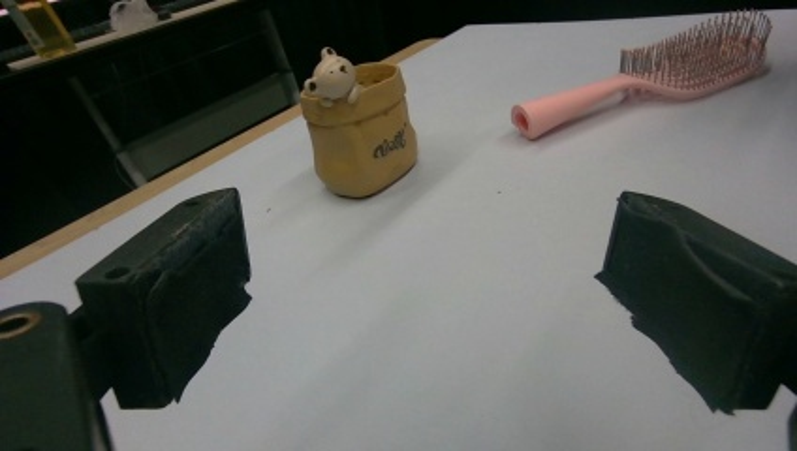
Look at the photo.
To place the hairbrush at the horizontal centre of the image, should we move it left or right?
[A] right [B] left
B
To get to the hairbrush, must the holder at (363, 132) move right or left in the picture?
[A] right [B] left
A
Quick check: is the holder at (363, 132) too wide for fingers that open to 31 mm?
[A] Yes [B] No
A
